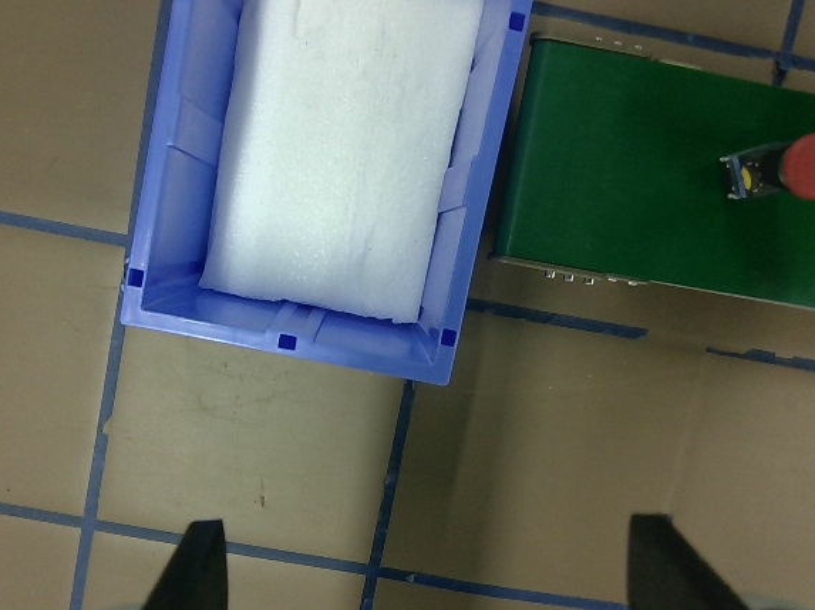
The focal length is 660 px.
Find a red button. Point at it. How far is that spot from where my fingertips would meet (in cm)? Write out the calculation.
Where the fingertips would meet: at (421, 534), depth ≈ 16.0 cm
Red button: at (801, 167), depth ≈ 39.7 cm
Forward = object depth - fingertip depth = 39.7 - 16.0 = 23.7 cm
Right of the fingertips ≈ 24.7 cm
Down from the fingertips ≈ -13.7 cm
Distance = √(forward² + right² + down²) = √(23.7² + 24.7² + (-13.7)²) = 36.9 cm
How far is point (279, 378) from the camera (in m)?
0.538
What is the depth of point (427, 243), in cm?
49.9
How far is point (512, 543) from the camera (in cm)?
55.9
